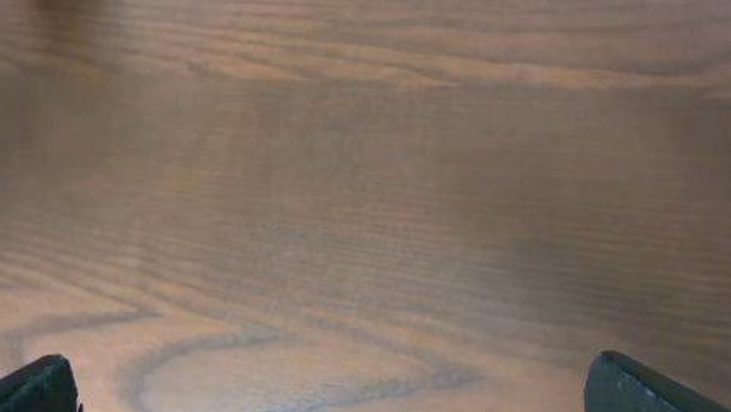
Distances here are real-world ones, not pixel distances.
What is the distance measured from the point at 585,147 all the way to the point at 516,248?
0.248 ft

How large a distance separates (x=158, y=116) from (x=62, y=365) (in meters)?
0.328

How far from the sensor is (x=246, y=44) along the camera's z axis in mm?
400

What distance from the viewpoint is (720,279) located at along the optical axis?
27.8 cm

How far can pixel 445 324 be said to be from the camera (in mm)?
290

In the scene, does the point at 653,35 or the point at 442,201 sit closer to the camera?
the point at 442,201

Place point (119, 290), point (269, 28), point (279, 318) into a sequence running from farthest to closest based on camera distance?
1. point (269, 28)
2. point (119, 290)
3. point (279, 318)

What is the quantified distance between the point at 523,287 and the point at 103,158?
0.995 feet

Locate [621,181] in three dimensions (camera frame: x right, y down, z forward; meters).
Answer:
(0.143, -0.014, 0.307)

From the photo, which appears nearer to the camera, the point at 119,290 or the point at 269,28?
the point at 119,290

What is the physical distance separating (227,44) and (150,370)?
0.246 meters

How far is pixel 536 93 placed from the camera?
0.340m

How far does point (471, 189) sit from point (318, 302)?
11.2 cm

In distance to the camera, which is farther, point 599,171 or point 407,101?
point 407,101

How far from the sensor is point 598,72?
33.9 centimetres

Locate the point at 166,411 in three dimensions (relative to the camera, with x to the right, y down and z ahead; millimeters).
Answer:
(-114, 117, 294)

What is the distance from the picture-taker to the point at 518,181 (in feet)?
1.042

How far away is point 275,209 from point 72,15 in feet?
0.963

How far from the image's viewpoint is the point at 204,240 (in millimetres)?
336

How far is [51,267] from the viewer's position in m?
0.347

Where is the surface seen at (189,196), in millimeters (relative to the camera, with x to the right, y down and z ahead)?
(-120, -7, 352)

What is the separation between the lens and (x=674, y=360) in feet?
0.873

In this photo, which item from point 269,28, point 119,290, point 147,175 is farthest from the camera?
point 269,28
